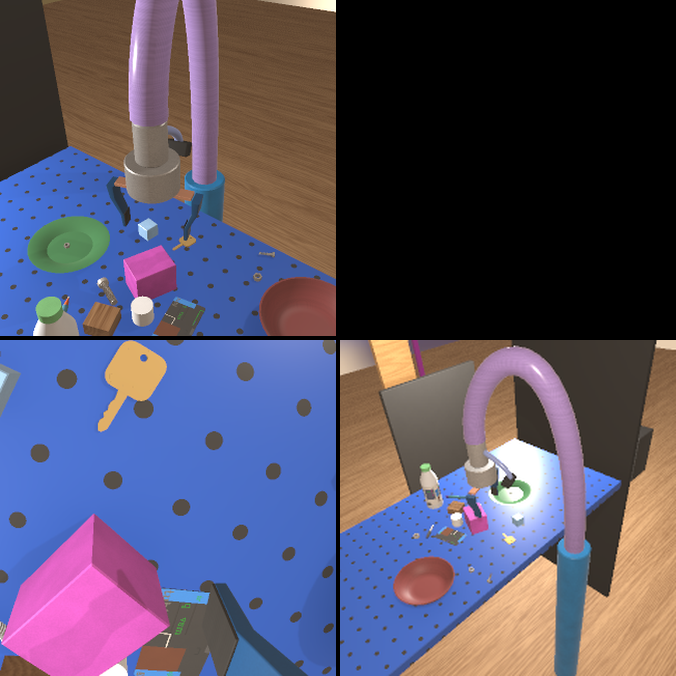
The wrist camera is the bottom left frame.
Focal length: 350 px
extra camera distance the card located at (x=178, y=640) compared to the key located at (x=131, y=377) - 73 millimeters
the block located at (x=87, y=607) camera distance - 156 millimeters
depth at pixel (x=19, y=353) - 160 millimeters
